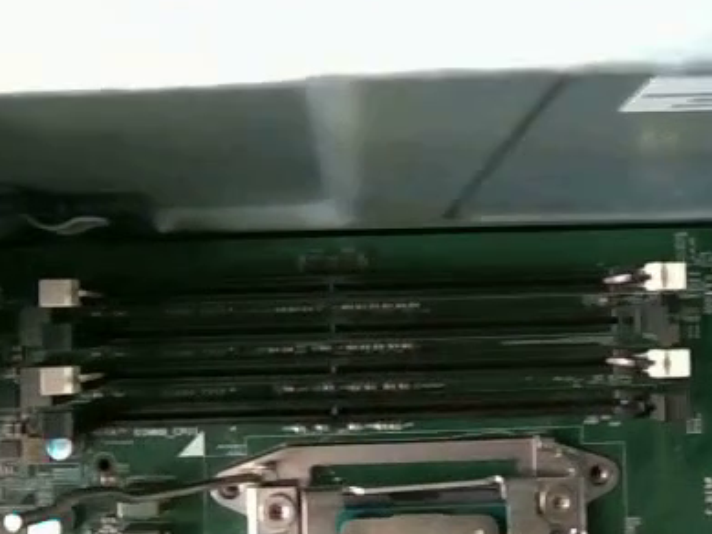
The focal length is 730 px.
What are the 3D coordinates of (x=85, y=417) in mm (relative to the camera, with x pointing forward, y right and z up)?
(183, -69, -39)

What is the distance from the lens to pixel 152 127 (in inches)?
4.29

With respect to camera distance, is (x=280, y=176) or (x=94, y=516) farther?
(x=94, y=516)

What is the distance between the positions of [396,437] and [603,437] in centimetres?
5.4

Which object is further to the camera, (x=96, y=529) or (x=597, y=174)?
(x=96, y=529)

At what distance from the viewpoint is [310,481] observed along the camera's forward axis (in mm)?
181

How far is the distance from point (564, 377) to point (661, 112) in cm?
10.5

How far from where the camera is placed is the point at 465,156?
111 millimetres

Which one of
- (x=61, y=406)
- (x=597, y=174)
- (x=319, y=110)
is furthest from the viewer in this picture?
(x=61, y=406)

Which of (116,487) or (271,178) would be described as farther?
(116,487)

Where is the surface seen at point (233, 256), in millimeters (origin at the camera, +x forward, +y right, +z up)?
(188, -32, 2)

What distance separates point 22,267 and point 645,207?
15.6 centimetres

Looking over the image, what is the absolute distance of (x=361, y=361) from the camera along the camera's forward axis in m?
0.183

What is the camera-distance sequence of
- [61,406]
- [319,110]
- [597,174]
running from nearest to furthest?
[319,110] < [597,174] < [61,406]

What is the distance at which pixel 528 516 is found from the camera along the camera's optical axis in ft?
0.576

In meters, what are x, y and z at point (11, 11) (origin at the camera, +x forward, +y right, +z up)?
(0.038, -0.018, 0.013)

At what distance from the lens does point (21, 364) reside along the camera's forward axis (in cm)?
18.6

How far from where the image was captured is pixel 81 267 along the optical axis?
188mm

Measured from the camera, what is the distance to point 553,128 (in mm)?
97

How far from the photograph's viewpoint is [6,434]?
0.185m

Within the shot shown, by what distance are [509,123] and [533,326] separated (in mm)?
98

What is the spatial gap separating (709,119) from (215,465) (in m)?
0.140

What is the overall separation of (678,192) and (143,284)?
12.9 centimetres
